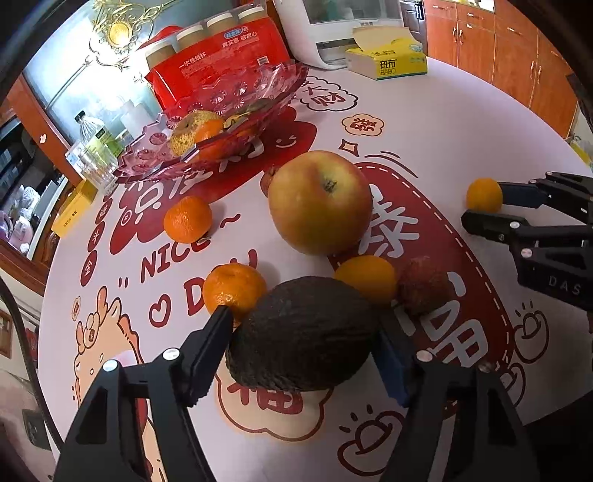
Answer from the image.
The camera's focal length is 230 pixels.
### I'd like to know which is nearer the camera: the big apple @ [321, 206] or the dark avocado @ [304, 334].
The dark avocado.

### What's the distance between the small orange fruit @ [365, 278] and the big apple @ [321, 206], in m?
0.045 m.

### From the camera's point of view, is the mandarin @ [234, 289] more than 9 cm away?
Yes.

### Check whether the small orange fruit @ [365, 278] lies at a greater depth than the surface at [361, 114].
No.

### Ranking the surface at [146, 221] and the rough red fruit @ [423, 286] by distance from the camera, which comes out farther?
The surface at [146, 221].

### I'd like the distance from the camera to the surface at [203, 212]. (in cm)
17.8 cm.

